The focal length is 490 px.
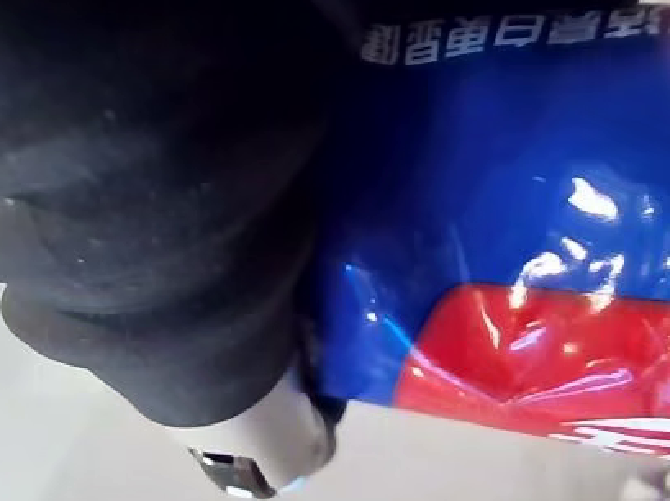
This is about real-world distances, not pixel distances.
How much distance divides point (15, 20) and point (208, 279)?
0.03m

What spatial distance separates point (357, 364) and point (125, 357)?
3.8 centimetres

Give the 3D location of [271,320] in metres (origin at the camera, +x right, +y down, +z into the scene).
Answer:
(-0.010, 0.011, 0.073)

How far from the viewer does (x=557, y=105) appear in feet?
0.23

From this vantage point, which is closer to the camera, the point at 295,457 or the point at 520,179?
the point at 520,179

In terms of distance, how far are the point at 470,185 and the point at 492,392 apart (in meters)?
0.03

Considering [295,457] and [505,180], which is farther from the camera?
[295,457]

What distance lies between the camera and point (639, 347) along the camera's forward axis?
0.222 ft

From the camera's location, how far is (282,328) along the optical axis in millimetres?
78

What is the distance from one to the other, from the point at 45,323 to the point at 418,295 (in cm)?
5.4

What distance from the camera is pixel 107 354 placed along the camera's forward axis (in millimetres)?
67

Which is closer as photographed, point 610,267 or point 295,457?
point 610,267

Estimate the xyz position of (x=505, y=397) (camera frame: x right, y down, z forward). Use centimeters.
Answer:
(2.7, 2.3, 7.5)

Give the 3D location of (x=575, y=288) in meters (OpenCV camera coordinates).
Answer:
(0.035, 0.006, 0.070)

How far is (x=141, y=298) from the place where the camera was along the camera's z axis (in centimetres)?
6.3

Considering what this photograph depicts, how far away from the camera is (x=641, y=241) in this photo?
0.220 feet

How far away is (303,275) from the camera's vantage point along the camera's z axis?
0.09 m

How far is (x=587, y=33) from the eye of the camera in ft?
0.23

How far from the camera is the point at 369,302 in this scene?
82 mm

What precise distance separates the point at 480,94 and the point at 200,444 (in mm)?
75
